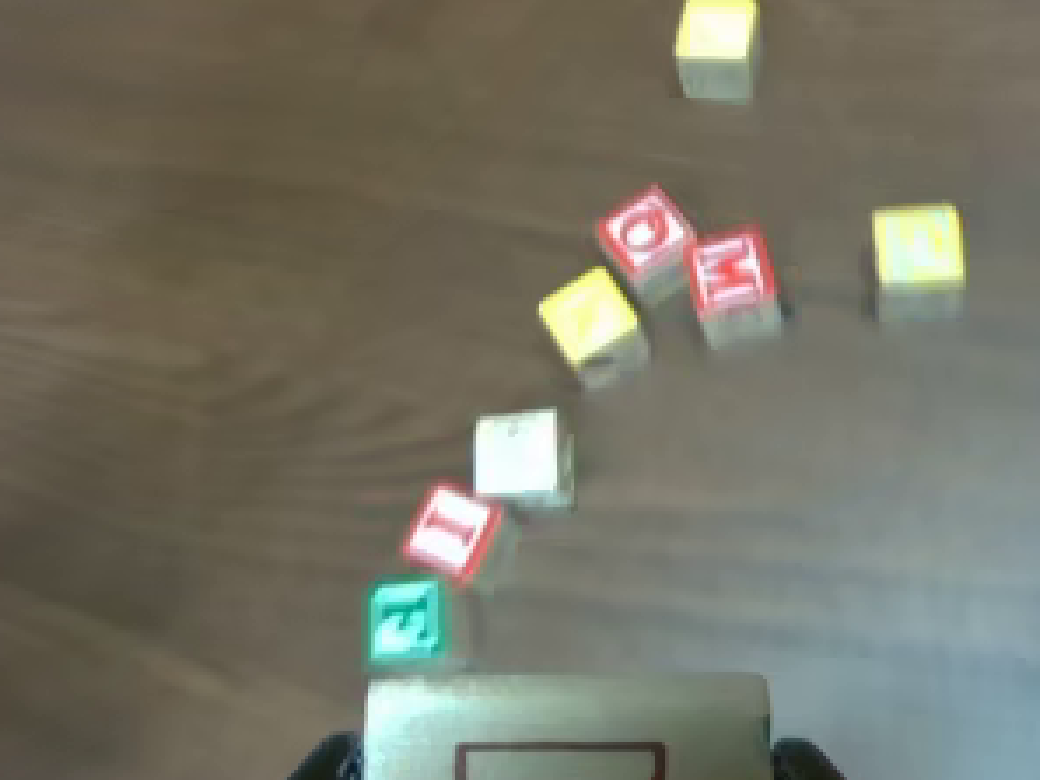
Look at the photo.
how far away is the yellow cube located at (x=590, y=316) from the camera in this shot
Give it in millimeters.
427 mm
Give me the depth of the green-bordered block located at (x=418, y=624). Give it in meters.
0.398 m
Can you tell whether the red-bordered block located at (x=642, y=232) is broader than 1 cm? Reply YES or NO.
YES
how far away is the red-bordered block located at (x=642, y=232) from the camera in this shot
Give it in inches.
17.2 in
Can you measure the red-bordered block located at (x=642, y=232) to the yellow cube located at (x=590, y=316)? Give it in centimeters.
4.0 cm
